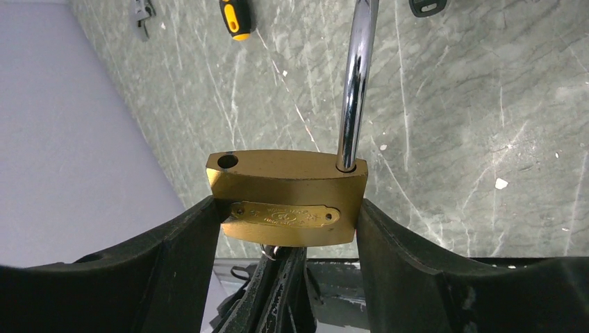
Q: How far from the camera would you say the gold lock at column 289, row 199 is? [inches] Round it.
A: 5
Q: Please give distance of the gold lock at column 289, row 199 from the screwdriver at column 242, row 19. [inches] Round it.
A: 11
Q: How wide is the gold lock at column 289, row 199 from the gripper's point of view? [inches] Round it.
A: 2
